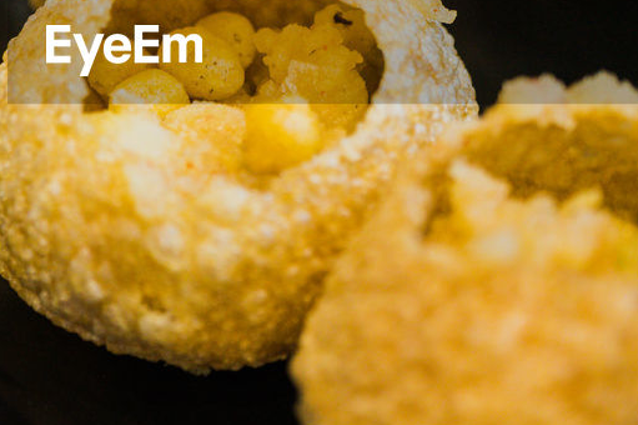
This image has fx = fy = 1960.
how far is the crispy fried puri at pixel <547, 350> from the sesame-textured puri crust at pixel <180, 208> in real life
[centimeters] 4.1 centimeters
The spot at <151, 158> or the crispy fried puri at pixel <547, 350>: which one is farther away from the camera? the spot at <151, 158>
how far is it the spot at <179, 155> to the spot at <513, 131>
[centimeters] 3.3 centimeters
